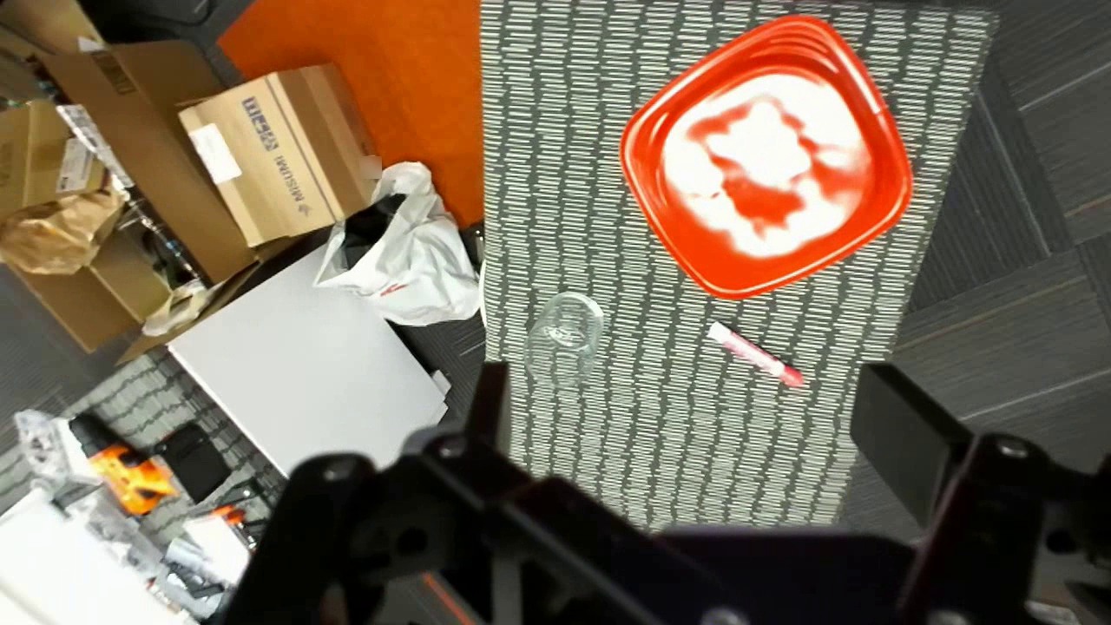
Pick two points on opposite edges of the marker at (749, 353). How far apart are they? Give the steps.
Physical size ≈ 13.6 cm
Edges: (709, 328), (805, 387)
Size in the image = √((805 − 709)² + (387 − 328)²) = 113 px
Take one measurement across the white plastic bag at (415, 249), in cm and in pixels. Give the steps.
Physical size ≈ 28.2 cm
Edges: (382, 317), (440, 198)
Size in the image = √((440 − 382)² + (317 − 198)²) = 132 px
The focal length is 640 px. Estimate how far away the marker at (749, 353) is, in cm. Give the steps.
Distance from the camera = focal length × physical size ÷ size in the image = 640 × 13.6 ÷ 113 = 77.0 cm
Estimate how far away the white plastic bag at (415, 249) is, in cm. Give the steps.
Distance from the camera = focal length × physical size ÷ size in the image = 640 × 28.2 ÷ 132 = 136.7 cm
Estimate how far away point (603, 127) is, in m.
0.66
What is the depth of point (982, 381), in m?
1.30
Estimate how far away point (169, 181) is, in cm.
115.7
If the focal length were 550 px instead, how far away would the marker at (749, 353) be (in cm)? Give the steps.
Distance from the camera = focal length × physical size ÷ size in the image = 550 × 13.6 ÷ 113 = 66.2 cm
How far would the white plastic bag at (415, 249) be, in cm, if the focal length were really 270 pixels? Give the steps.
Distance from the camera = focal length × physical size ÷ size in the image = 270 × 28.2 ÷ 132 = 57.7 cm
